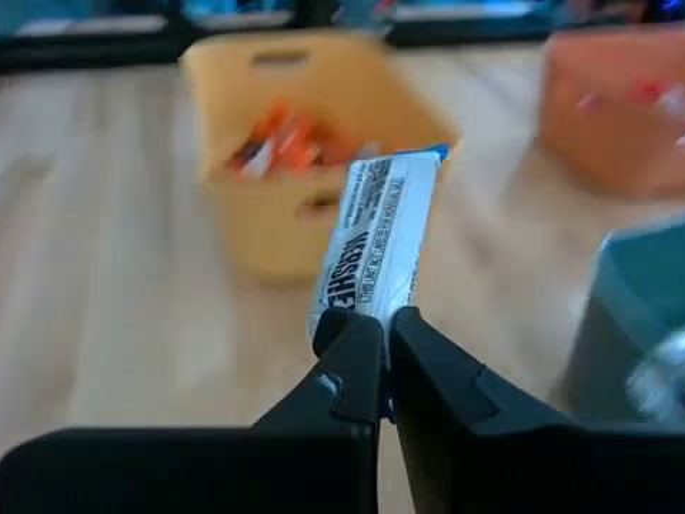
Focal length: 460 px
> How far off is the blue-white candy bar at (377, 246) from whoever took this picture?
0.114 meters
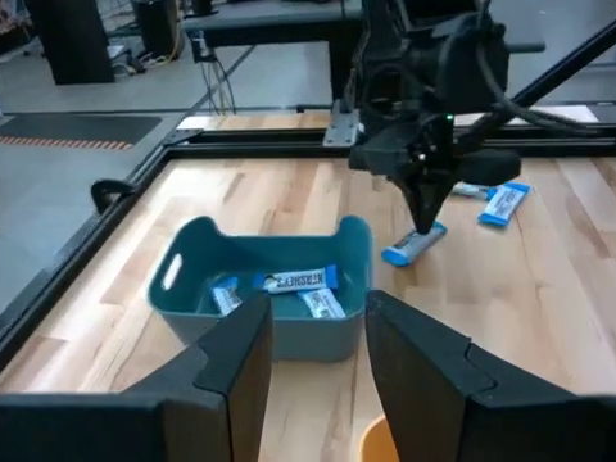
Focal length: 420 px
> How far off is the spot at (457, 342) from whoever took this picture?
0.077 meters
